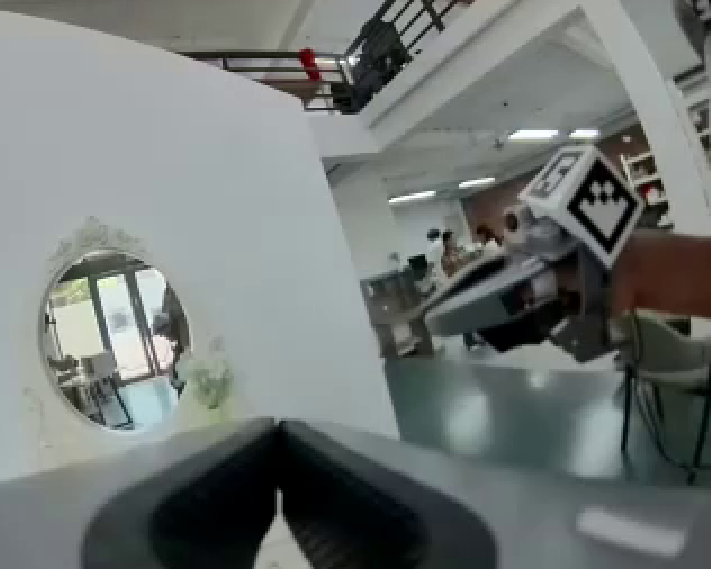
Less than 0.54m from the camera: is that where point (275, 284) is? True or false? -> False
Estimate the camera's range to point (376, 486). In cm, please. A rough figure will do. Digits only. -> 8
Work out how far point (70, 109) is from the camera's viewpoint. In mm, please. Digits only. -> 781
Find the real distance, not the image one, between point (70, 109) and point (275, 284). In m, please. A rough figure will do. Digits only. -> 0.96
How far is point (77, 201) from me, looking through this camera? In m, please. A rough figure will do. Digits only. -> 0.80
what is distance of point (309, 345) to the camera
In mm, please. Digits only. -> 1253
